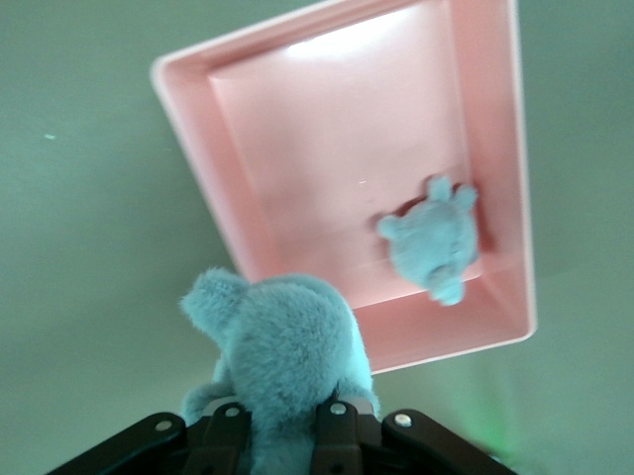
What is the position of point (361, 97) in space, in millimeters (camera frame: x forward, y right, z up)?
(352, 38, 131)

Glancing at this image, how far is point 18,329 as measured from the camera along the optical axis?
468mm

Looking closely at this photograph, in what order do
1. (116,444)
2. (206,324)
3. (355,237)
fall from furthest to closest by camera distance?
(355,237) > (206,324) > (116,444)

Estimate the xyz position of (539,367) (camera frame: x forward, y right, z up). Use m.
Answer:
(0.508, 0.294, -0.172)

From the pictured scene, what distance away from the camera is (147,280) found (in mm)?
439

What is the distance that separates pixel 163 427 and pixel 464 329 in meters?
0.346

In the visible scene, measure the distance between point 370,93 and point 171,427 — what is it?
32.0cm

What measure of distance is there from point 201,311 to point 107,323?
0.402 meters

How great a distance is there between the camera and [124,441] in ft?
0.332

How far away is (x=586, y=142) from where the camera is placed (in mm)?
372

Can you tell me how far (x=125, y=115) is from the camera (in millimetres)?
356

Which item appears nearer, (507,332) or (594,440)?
(507,332)

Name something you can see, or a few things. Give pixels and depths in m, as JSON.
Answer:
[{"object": "pink bin", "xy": [347, 130], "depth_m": 0.367}, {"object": "plush toy", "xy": [286, 346], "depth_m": 0.119}]

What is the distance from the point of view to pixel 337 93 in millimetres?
351

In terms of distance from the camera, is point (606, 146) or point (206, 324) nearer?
point (206, 324)

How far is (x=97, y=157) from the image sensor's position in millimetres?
374

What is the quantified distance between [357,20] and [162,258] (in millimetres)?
310

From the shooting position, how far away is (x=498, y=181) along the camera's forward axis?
33.5 centimetres
